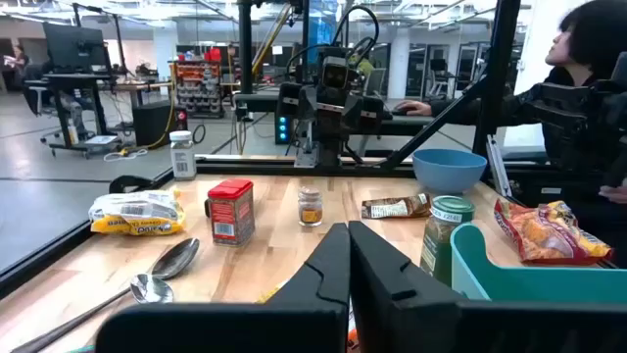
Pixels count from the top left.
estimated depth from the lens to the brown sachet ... 0.562 metres
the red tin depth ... 0.443 metres
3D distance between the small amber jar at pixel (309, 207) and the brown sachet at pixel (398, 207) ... 0.164 metres
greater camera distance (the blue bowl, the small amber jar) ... the blue bowl
